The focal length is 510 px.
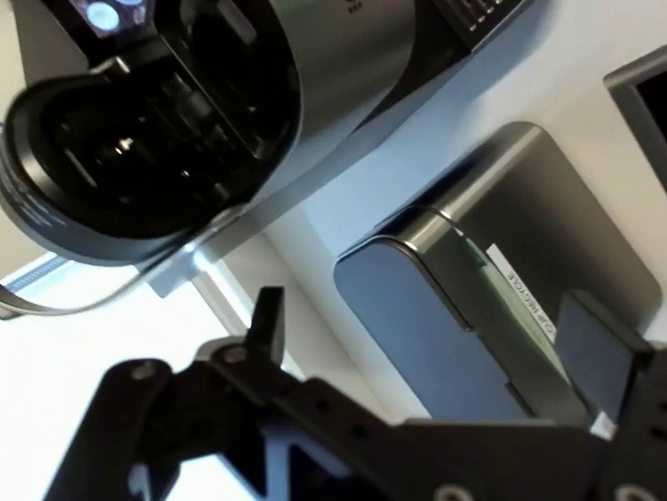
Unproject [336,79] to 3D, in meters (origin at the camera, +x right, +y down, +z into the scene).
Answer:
(0.001, -0.088, 0.263)

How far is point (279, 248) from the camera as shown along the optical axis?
39.27 inches

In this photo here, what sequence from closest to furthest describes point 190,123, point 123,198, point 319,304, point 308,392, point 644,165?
point 308,392, point 123,198, point 190,123, point 644,165, point 319,304

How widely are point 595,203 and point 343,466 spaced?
0.489m

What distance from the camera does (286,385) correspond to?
0.098m

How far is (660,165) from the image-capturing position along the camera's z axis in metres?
0.437

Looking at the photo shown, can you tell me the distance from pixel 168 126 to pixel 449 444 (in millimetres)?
266

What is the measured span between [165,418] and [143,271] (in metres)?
0.213

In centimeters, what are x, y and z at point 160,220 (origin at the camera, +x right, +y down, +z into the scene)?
(-9.5, -1.7, 27.8)

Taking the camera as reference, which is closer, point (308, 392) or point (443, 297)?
point (308, 392)

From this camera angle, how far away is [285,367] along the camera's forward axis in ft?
3.272

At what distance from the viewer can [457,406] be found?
449 mm

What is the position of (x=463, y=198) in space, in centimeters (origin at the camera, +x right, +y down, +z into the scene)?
(10.6, -4.2, 41.7)

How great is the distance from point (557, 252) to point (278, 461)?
1.339ft

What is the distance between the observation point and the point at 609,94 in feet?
1.402

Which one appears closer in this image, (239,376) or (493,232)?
(239,376)

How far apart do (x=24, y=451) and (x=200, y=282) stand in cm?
40.5

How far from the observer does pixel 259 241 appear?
3.280ft

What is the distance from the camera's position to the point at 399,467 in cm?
7.4

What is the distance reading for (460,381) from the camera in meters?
0.422

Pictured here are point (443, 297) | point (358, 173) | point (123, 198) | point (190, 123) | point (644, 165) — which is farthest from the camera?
point (358, 173)

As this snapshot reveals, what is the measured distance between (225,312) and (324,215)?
33.1cm

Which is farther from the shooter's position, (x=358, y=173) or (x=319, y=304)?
(x=319, y=304)
